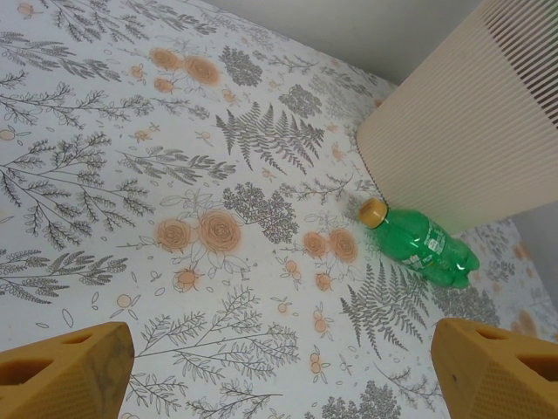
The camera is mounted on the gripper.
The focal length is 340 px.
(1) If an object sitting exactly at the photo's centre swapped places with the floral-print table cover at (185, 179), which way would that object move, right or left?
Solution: left
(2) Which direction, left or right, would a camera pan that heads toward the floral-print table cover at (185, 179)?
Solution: left
